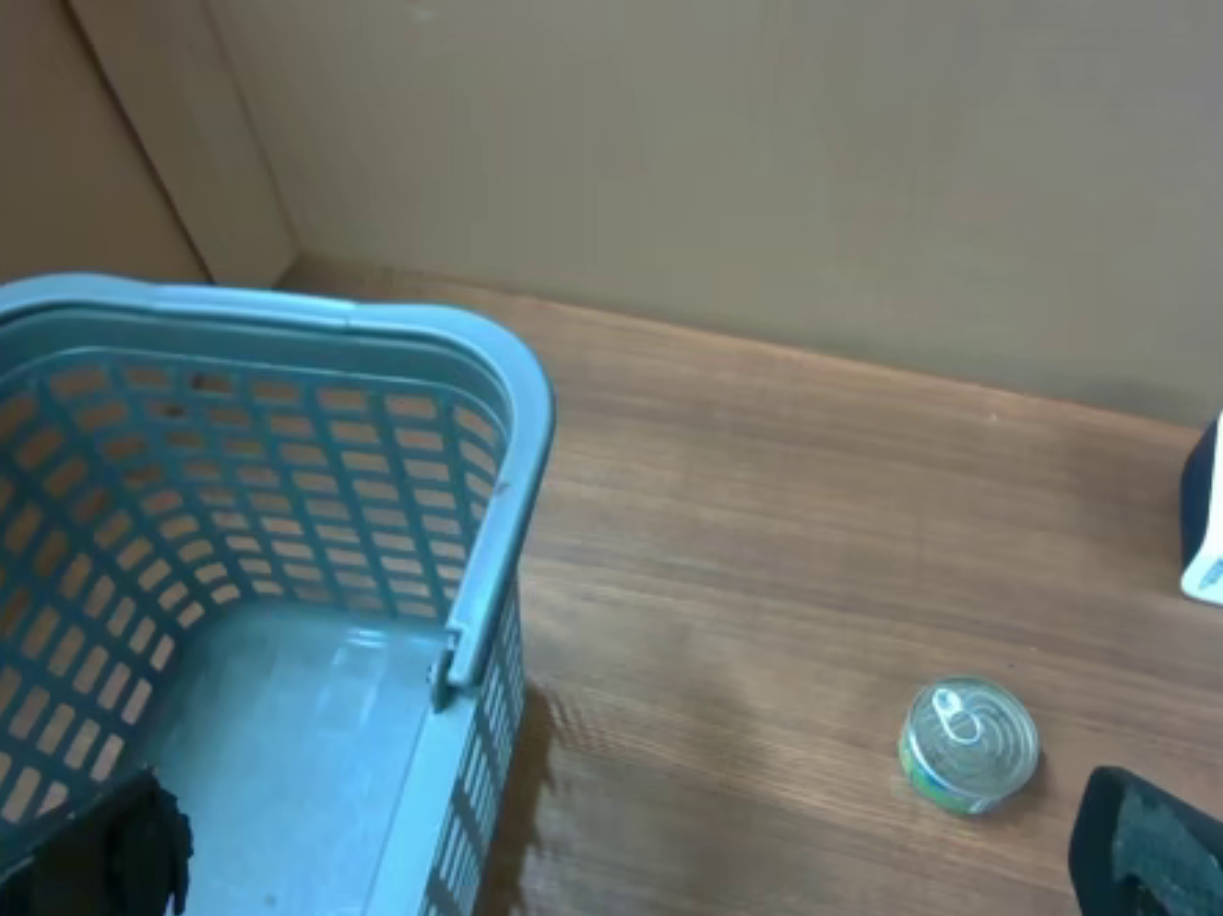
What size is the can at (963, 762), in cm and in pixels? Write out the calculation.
True size ≈ 8.1 cm
Endpoints: (948, 809), (990, 683)
Apparent size = √((990 - 948)² + (809 - 683)²) = 133 px
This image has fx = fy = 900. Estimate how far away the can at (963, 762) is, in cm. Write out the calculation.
Distance from the camera = focal length · true size / apparent size = 900 · 8.1 / 133 = 54.8 cm
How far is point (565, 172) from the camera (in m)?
0.719
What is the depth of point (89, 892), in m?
0.080
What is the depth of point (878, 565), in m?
0.642
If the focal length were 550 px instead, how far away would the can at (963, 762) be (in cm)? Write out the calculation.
Distance from the camera = focal length · true size / apparent size = 550 · 8.1 / 133 = 33.5 cm
